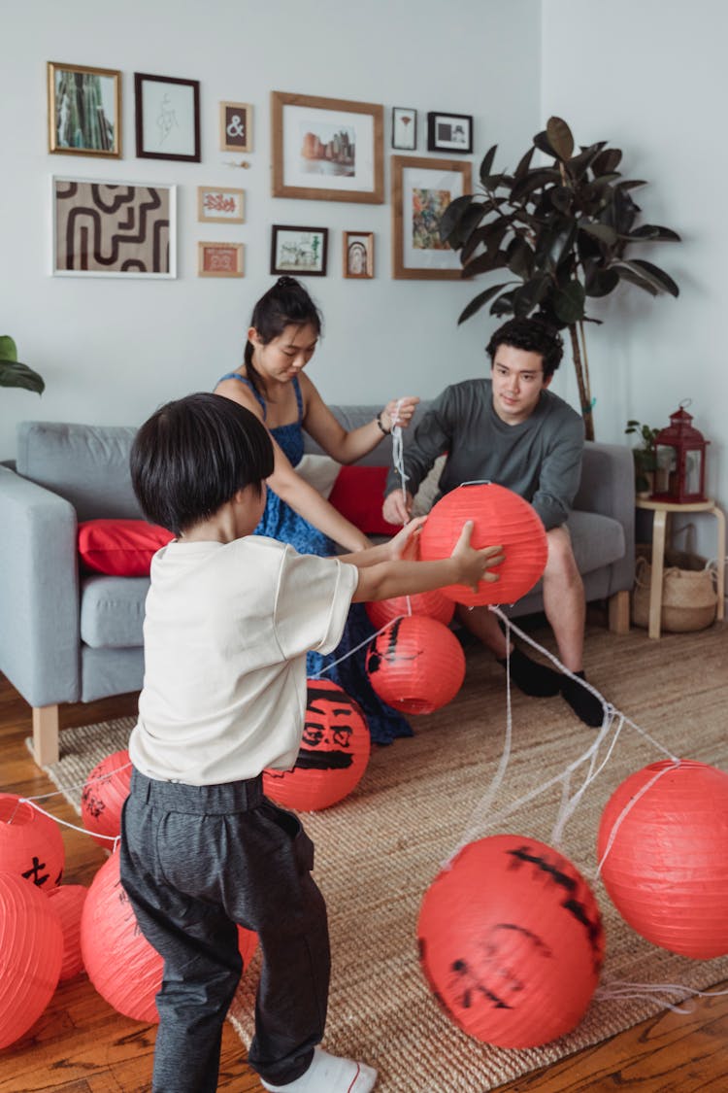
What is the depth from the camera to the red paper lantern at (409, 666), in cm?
224.2
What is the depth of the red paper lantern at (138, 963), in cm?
150.5
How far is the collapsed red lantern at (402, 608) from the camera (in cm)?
243.0
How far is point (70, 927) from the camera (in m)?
1.640
